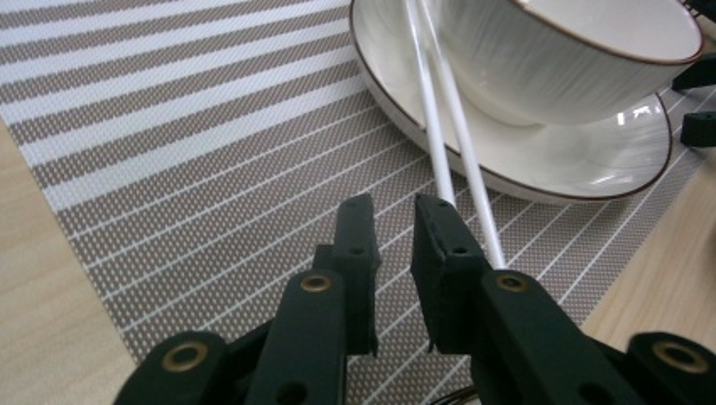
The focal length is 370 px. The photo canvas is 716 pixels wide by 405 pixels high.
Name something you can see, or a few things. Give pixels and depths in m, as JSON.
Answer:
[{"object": "plate", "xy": [593, 169], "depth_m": 0.192}]

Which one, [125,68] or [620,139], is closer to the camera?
[125,68]

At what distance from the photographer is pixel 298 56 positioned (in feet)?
0.65

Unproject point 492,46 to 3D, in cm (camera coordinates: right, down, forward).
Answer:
(5.3, -6.2, 14.6)

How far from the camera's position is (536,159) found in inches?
7.54

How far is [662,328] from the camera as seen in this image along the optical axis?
164mm

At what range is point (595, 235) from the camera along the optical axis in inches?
7.24

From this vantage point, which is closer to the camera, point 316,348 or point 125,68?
point 316,348

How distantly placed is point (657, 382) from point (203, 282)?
0.12 m

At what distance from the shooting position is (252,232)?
0.14 metres

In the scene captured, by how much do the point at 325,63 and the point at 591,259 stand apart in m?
0.17

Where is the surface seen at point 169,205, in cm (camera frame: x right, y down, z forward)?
(-7.2, 0.1, 13.8)

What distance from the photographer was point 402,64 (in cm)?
20.6

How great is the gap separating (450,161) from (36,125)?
0.16m

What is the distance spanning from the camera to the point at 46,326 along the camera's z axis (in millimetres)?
110

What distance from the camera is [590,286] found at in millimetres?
166

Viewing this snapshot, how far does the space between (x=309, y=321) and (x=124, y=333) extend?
0.09 m
